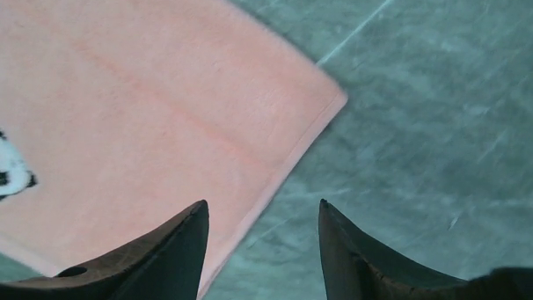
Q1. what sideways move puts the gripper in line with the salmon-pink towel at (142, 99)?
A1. About 3.2 inches to the left, I think.

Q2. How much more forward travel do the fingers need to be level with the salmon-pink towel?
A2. Close to 3.7 inches.

